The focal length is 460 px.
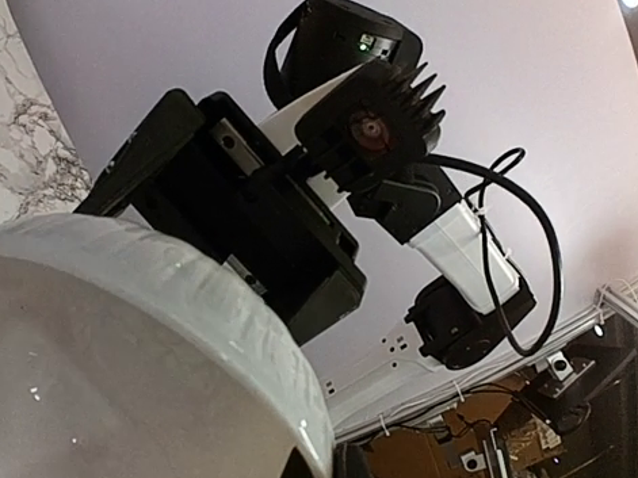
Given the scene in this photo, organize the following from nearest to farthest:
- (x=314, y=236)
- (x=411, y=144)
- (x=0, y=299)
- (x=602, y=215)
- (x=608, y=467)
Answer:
(x=0, y=299)
(x=411, y=144)
(x=314, y=236)
(x=602, y=215)
(x=608, y=467)

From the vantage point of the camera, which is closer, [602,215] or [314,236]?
[314,236]

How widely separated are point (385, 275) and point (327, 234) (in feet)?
1.785

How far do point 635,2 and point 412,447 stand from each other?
2641 millimetres

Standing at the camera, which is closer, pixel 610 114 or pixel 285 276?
pixel 285 276

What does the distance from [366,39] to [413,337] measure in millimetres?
356

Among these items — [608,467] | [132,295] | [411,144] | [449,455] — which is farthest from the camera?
[608,467]

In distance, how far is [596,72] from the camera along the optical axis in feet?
2.181

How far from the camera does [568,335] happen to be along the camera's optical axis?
2.670 feet

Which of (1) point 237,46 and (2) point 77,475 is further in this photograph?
(1) point 237,46

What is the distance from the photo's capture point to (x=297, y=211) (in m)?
0.192

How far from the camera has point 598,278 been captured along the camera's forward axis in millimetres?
792

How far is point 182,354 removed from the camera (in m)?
0.134

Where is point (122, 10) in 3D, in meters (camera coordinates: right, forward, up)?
(-0.293, 0.579, 0.338)

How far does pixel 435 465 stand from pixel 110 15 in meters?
2.842

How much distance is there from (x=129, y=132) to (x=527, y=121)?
2.075 ft

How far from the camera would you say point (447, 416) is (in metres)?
0.859

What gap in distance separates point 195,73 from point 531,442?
3.269 meters

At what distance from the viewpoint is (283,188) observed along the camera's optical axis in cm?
19.2

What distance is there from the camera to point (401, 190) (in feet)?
0.933

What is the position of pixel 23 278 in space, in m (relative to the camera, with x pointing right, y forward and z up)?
(-0.081, 0.107, -0.011)

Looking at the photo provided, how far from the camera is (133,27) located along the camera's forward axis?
59.0 centimetres

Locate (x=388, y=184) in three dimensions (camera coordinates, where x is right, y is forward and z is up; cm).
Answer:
(4.2, 27.7, 3.3)
